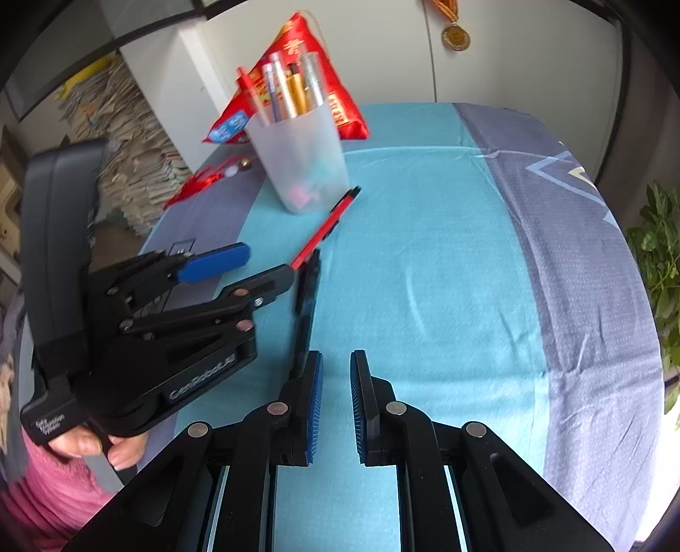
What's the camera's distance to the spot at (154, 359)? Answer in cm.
7.6 cm from the camera.
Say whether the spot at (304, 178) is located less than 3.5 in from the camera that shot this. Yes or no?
No.
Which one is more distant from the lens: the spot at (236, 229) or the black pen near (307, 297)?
My answer is the spot at (236, 229).
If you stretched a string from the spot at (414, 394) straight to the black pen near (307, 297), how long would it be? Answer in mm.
Around 93 mm, point to point.
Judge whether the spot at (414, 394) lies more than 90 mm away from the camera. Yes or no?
Yes.
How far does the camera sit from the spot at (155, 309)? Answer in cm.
Its depth is about 21.6 cm.
